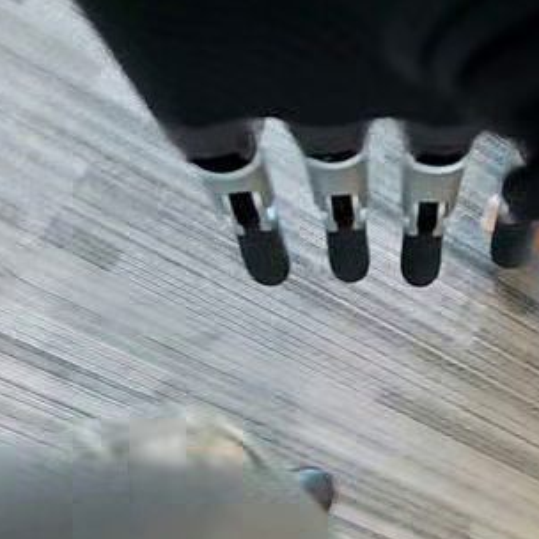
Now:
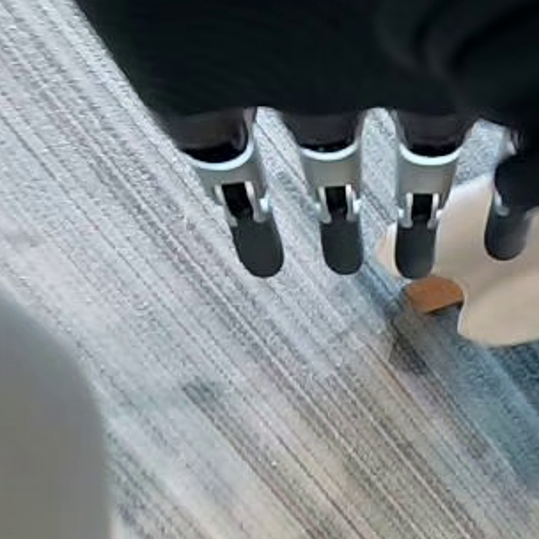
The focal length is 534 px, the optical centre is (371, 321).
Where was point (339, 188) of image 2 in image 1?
on the gripper
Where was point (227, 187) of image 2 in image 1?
on the gripper
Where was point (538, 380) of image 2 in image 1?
out of view
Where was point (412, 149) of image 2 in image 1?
on the gripper
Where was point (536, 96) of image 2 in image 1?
on the gripper
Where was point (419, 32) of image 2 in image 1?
on the gripper
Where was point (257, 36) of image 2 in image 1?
on the gripper
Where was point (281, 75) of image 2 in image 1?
on the gripper
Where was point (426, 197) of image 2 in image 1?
on the gripper
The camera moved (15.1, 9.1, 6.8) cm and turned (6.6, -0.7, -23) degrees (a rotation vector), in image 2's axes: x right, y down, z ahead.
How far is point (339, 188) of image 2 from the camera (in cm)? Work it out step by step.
In image 1: it moves with the camera, so can't triangulate
Depth by eye ≈ 15.4 cm
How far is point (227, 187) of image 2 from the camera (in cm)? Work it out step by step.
In image 1: it moves with the camera, so can't triangulate
Depth by eye ≈ 13.4 cm
